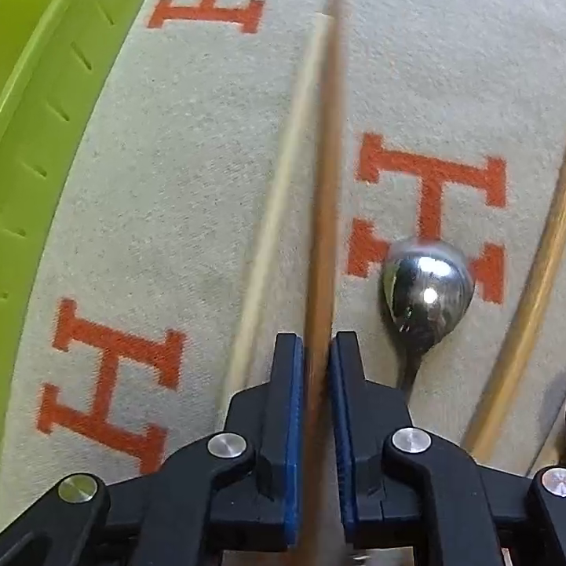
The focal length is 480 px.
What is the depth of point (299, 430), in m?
0.088
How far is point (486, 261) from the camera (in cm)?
12.5
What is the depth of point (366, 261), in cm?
12.8
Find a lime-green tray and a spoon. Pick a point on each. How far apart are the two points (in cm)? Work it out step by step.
Lime-green tray: pixel (9, 188), depth ≈ 10.7 cm
Spoon: pixel (428, 283), depth ≈ 12.0 cm
Difference in the image plane ≈ 11.1 cm
Depth difference = 12.0 - 10.7 = 1.3 cm
Total distance = √(difference in the image plane² + depth difference²) = √(11.1² + 1.3²) = 11.2 cm
